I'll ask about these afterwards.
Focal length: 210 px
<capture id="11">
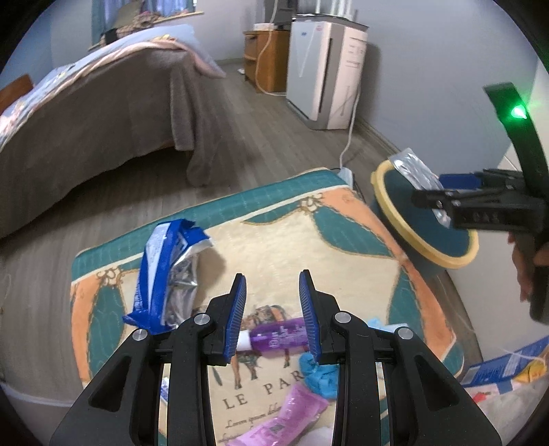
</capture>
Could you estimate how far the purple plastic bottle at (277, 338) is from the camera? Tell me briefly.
Looks like 19.1 cm.
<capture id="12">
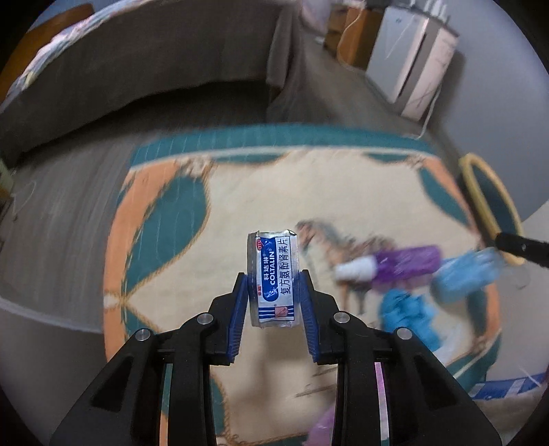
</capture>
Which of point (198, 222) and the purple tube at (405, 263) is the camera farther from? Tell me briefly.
Point (198, 222) is the more distant one.
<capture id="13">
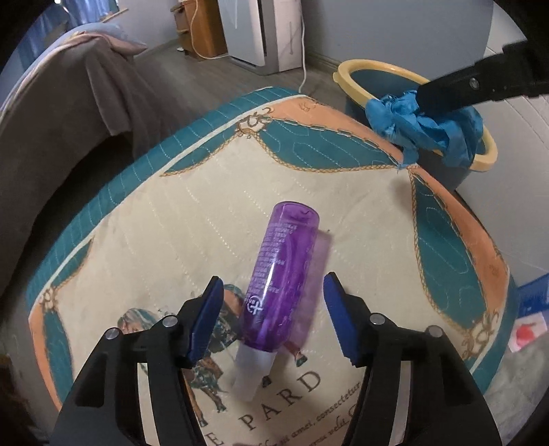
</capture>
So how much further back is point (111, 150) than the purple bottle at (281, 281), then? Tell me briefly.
About 50.7 cm.
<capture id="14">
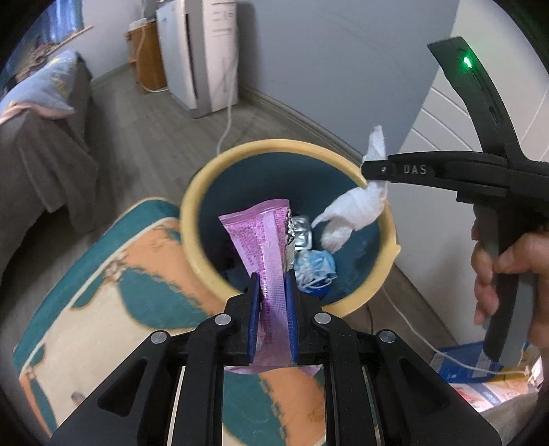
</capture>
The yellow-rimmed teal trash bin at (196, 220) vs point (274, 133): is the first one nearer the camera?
yes
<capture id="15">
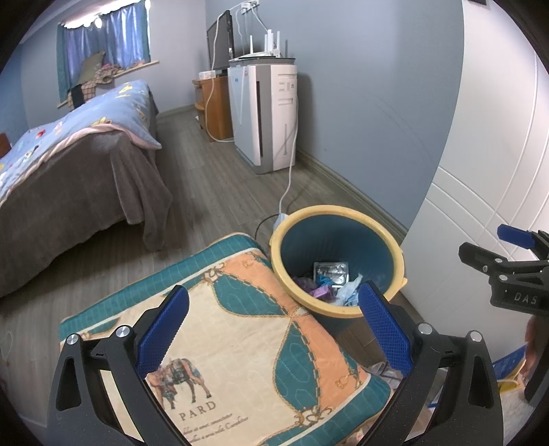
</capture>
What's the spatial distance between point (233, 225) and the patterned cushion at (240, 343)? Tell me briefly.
Straight line: 56.9 cm.
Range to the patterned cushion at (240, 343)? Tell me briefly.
Roughly 28.6 cm from the viewpoint.
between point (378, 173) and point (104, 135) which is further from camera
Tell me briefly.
point (378, 173)
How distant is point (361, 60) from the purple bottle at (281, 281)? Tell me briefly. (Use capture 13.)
Close to 35.7 cm.
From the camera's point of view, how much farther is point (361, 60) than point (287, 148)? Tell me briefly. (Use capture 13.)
Looks like 5.7 cm.
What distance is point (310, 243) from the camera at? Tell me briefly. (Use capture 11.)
Maybe 28.8 cm.
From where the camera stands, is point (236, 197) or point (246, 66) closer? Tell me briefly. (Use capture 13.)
Point (236, 197), by the look of it.
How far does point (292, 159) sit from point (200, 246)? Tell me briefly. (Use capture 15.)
About 67.3 cm.
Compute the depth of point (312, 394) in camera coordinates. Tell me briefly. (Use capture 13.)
Estimated at 10.2 cm.
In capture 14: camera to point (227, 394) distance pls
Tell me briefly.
That's 15.6 cm.
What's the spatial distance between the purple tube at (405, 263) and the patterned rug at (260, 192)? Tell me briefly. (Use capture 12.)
Best guess: 16.5 cm.
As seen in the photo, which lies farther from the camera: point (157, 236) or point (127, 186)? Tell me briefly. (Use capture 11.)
That's point (127, 186).
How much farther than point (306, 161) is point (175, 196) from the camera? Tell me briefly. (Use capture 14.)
Around 25.1 cm deeper.
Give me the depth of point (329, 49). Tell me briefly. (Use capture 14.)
43.3 cm or so.
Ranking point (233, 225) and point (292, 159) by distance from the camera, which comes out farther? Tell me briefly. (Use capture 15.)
Point (292, 159) is the more distant one.
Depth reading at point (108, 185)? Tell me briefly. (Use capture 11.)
Its depth is about 67.4 cm.
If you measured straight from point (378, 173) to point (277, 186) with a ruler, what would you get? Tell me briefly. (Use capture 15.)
About 47.9 cm apart.
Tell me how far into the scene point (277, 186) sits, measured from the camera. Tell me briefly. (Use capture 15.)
Point (277, 186) sits about 100.3 cm away.
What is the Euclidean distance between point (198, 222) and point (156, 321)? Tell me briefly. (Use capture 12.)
Somewhere around 10.4 cm.
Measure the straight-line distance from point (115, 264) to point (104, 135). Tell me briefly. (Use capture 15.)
About 49.5 cm.
